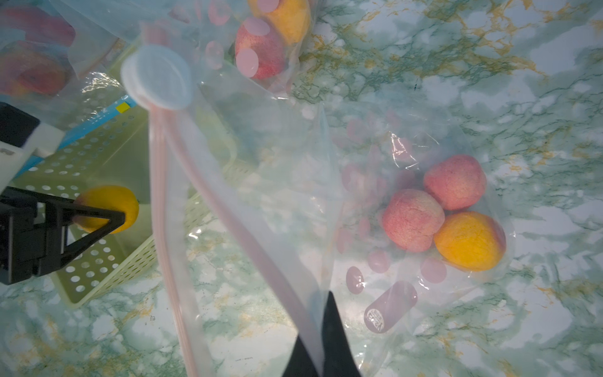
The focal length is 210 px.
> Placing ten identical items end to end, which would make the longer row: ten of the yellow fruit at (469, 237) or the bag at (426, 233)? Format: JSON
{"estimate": "the bag"}
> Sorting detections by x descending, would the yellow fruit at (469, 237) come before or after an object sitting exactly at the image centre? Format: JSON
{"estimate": "before"}
